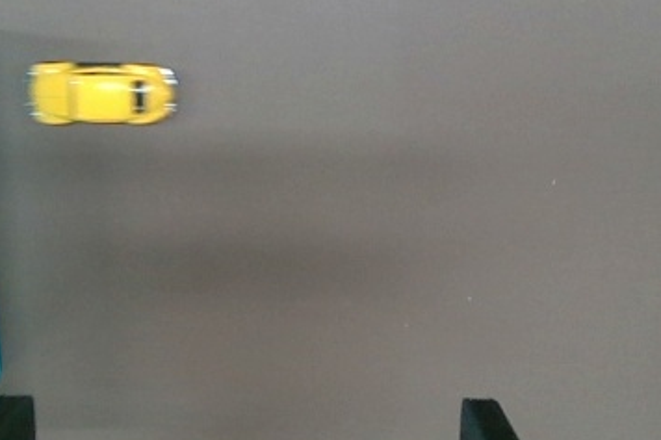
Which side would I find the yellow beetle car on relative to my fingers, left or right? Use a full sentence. The lateral correction needed for the yellow beetle car is to the left.
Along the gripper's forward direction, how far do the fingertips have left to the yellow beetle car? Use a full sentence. For the fingertips to be even with the yellow beetle car, the arm must advance 38.6 cm.
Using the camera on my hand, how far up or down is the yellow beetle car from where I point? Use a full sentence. In the end effector frame, the vertical misalignment between the approach axis and the yellow beetle car is 6.6 cm up.
